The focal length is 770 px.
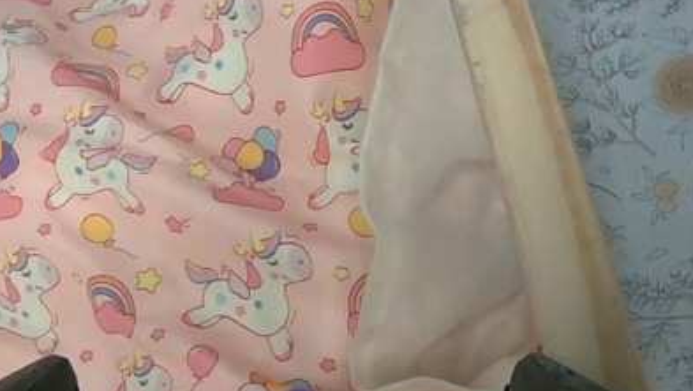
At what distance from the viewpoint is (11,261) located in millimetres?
355

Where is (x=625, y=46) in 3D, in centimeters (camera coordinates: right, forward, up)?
(17.1, 49.2, 9.0)

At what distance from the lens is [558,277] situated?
0.15 m

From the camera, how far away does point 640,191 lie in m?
0.46

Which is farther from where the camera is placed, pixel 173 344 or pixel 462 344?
pixel 173 344

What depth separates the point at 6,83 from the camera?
0.37 m

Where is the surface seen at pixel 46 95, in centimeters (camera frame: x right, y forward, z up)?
(-14.4, 36.2, 4.7)

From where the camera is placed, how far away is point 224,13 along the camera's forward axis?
358 millimetres

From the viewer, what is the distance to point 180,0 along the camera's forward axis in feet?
1.23

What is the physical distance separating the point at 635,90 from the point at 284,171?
247 millimetres

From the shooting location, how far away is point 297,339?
32.1 cm

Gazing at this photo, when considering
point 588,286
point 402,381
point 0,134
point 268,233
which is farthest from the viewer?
point 0,134

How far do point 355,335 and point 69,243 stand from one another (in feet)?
0.47

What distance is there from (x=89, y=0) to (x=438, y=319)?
26.6cm

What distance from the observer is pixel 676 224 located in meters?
0.44

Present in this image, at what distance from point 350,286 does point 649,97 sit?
260 millimetres

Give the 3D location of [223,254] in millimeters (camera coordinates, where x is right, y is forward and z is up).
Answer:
(-54, 331, -26)

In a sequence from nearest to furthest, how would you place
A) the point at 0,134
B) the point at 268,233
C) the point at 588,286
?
the point at 588,286 → the point at 268,233 → the point at 0,134

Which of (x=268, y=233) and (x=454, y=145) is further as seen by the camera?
(x=268, y=233)

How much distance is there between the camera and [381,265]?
293mm

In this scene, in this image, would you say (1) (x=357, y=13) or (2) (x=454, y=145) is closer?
(2) (x=454, y=145)

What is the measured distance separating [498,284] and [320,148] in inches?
3.90

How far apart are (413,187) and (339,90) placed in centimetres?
6.9
